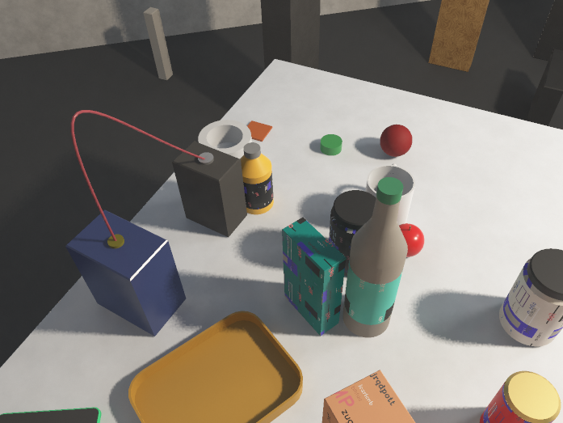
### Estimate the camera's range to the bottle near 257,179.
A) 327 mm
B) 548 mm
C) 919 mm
C

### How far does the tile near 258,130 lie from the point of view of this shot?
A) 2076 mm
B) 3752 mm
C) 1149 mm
C

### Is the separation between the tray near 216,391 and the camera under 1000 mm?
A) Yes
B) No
A

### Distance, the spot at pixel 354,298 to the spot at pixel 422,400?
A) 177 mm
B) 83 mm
A

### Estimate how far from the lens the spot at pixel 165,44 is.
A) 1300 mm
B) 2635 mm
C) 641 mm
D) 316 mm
B

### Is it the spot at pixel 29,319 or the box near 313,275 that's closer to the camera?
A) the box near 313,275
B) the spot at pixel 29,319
A

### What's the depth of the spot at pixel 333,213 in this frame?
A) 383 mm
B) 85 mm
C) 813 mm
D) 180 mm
C

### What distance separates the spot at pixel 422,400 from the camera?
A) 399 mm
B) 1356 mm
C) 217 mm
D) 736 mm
D

